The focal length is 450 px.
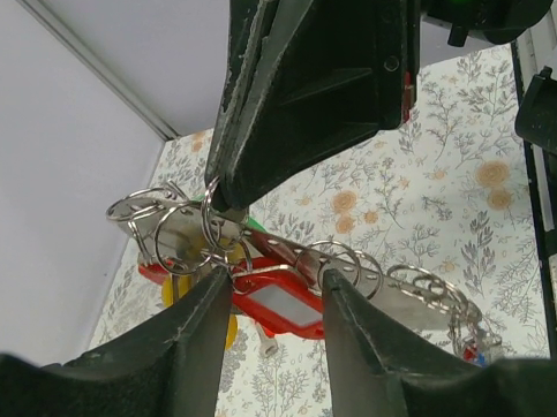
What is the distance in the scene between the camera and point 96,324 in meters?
0.824

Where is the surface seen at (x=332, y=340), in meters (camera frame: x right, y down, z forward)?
(0.014, 0.035, 0.117)

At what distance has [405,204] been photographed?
1.979 feet

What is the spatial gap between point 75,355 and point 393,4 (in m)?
0.814

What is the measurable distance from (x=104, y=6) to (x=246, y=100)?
794mm

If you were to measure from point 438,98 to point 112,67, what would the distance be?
2.095 ft

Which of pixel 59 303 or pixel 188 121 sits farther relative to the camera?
pixel 188 121

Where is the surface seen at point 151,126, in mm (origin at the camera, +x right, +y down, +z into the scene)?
(-287, -186, 1022)

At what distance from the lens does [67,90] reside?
84.9 centimetres

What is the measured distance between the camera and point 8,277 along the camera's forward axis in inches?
27.89

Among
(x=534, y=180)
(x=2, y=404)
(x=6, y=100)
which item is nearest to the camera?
(x=2, y=404)

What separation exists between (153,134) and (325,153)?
930 mm

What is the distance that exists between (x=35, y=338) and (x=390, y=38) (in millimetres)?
768

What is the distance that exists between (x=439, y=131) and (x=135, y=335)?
2.047 ft

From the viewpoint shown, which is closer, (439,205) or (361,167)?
(439,205)

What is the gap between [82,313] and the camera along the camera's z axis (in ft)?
2.660

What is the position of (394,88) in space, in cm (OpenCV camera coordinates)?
(4.5, -4.6, 17.3)

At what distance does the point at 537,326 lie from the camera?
0.444 m

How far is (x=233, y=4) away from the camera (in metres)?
0.154

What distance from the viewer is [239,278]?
0.164 metres

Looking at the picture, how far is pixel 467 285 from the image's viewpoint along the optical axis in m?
0.502

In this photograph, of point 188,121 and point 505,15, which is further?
point 188,121

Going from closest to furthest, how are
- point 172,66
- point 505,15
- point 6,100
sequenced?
point 505,15 → point 6,100 → point 172,66
